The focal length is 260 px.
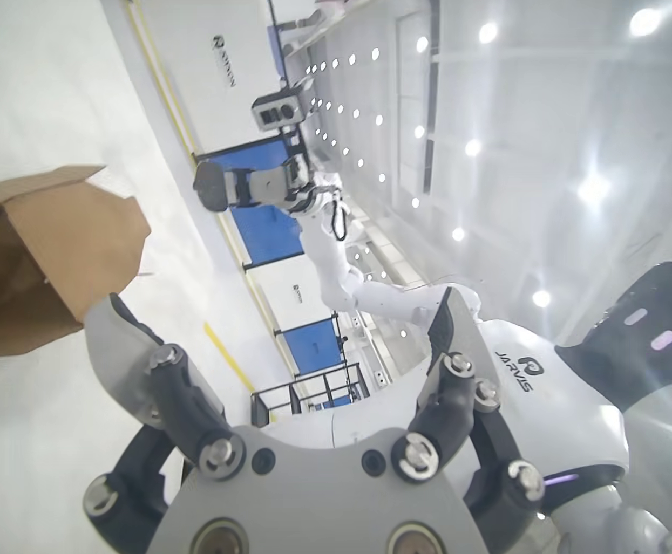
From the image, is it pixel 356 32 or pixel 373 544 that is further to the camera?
pixel 356 32

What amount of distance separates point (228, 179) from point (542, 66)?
16.179ft

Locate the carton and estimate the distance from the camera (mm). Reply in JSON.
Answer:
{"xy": [60, 248], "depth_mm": 133}

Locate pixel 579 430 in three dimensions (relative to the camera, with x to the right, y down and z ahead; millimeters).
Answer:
(329, 206, 335)

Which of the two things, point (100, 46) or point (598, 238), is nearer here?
point (100, 46)

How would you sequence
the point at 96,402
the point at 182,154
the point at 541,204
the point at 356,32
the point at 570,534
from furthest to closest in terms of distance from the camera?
the point at 356,32 → the point at 541,204 → the point at 182,154 → the point at 570,534 → the point at 96,402

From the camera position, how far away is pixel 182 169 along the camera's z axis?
224.7cm

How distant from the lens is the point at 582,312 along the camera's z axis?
392.3 centimetres

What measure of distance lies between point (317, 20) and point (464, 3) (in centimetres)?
317.7

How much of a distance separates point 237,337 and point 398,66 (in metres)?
6.01

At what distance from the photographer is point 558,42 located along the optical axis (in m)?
3.05

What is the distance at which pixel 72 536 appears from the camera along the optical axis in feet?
0.48

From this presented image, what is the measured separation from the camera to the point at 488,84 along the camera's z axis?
3.96 meters

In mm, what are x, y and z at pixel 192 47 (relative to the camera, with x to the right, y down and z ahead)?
(-1252, -2027, 2091)

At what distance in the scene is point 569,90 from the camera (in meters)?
3.18

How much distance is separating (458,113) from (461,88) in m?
0.38

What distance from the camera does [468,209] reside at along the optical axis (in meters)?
5.00

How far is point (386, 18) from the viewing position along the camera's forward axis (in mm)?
4887
